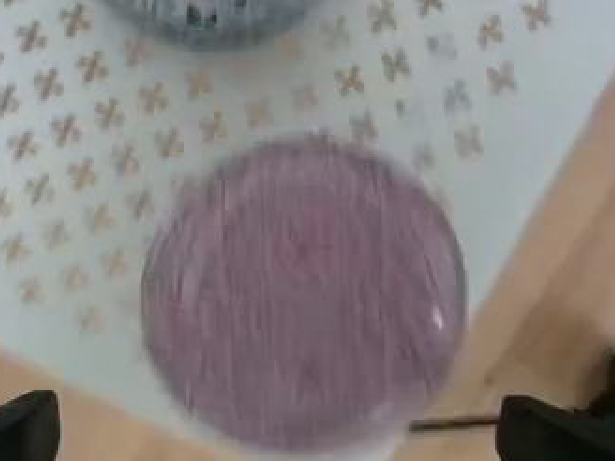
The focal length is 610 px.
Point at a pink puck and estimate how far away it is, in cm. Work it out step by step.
Position in the image: (304, 289)
Edges: (234, 439), (376, 155)
Apparent span = sqrt((376 - 234)^2 + (439 - 155)^2) = 318 px
Actual span ≈ 6.3 cm
Distance = focal length * actual span / apparent span = 610 * 6.3 / 318 = 12.1 cm
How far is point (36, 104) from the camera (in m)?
0.146
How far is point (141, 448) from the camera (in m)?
0.330
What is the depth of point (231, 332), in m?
0.118
